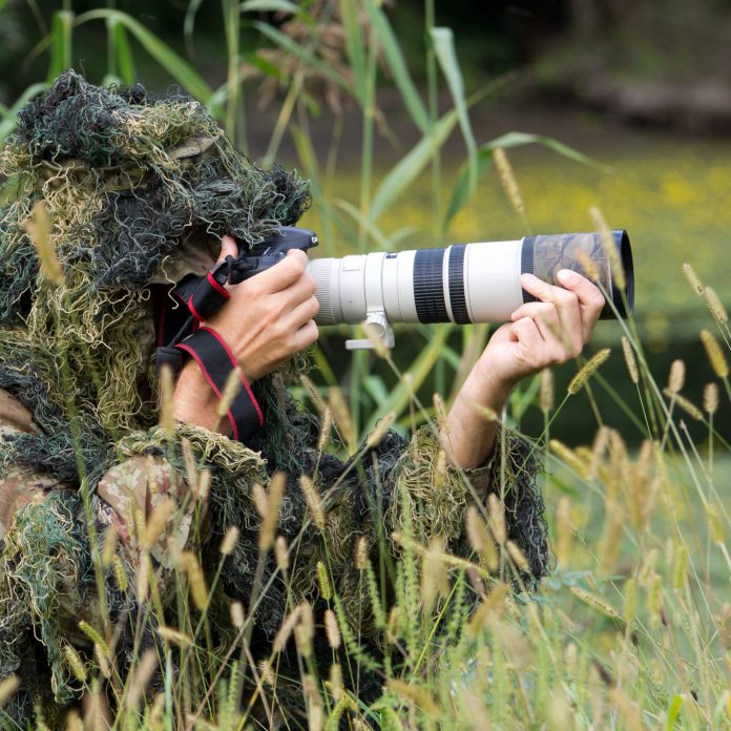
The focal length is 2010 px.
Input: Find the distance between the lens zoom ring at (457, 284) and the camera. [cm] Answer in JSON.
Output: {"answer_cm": 205}
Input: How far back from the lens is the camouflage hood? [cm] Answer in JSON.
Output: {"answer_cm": 201}
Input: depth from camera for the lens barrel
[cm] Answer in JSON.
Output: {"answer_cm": 205}
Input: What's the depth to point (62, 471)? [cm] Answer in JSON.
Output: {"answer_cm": 199}
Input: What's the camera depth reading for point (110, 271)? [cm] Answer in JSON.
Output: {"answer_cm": 198}
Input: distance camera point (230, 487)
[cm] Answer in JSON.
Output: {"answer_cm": 199}
